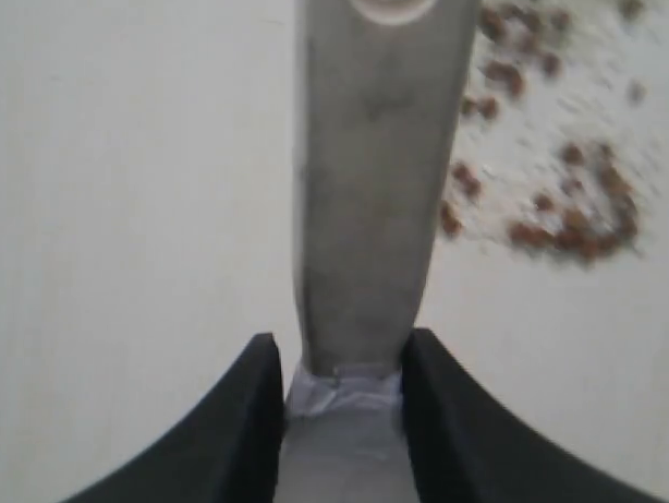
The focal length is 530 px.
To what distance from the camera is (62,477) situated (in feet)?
1.27

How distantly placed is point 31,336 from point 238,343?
0.18 metres

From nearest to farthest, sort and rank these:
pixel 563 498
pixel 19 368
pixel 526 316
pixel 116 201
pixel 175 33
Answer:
pixel 563 498, pixel 526 316, pixel 175 33, pixel 116 201, pixel 19 368

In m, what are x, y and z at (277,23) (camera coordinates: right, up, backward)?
(-0.030, 0.120, -0.279)

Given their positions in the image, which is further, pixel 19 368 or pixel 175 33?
pixel 19 368

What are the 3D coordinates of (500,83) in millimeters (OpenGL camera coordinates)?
(74, 75, -238)

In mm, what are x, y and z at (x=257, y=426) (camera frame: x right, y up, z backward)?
(-12, -28, -89)

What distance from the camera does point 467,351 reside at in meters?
0.26

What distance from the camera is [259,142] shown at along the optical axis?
0.29 m

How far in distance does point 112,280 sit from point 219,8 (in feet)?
0.60

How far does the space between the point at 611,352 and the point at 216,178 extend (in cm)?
21.8

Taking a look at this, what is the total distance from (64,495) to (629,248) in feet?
1.28

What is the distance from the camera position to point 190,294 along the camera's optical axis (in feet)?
1.07

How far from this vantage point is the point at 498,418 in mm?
81

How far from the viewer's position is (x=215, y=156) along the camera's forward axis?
1.005ft

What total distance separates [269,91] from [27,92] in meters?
0.19

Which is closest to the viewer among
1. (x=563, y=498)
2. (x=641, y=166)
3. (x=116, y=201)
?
(x=563, y=498)

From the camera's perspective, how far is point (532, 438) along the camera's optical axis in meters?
0.07

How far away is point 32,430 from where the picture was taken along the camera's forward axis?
1.298ft

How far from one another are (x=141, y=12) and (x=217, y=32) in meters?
0.06

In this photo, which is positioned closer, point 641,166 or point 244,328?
point 641,166

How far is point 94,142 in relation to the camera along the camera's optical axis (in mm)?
344
